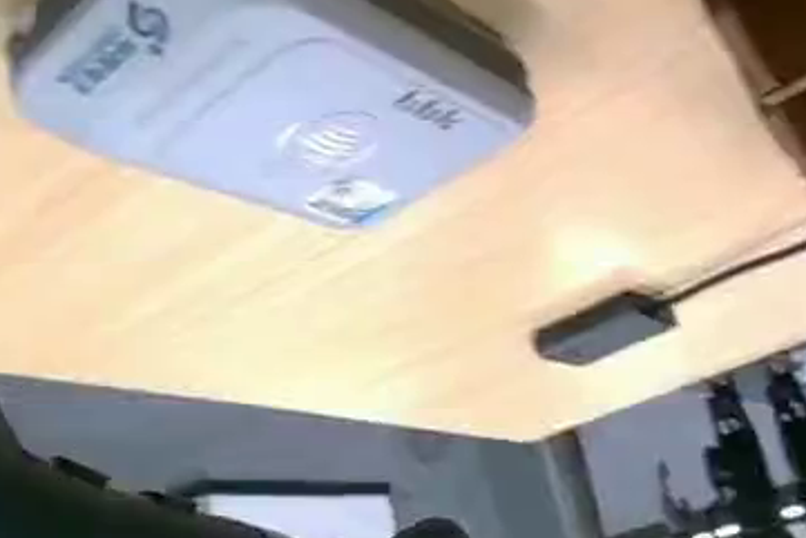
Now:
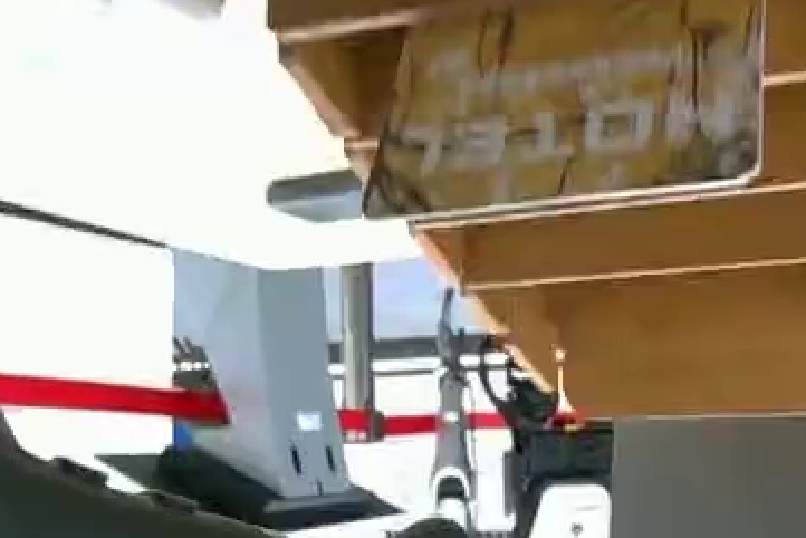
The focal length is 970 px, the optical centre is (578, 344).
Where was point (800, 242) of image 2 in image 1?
out of view
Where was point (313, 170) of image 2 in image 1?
[576, 304]
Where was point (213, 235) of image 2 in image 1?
[479, 407]
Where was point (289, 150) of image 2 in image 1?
[556, 285]
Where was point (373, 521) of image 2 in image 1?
out of view
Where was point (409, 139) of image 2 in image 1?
out of view
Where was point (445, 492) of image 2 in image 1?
out of view
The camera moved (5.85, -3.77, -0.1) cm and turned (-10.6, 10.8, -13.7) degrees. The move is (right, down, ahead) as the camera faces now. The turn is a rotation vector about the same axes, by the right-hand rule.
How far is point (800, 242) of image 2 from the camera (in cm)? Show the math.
In image 1: out of view, so can't triangulate
Depth by eye ≈ 19.9 cm
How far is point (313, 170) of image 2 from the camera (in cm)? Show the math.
In image 1: (576, 304)
Lens distortion: small
Corrected for the turn = (576, 304) rotated by (10.6, -10.8, 13.7) degrees = (422, 98)
Disparity in x = 422 − 313 = 109 px
Pixels from centre = 422 − 578 = -156 px
Depth = (focal length × move right − pixels from centre × move ahead) ÷ disparity = (970 × 5.85 − (-156) × (-0.1)) ÷ 109 = (5674.5 − 15.6) ÷ 109 = 5658.9 ÷ 109 = 51.9 cm
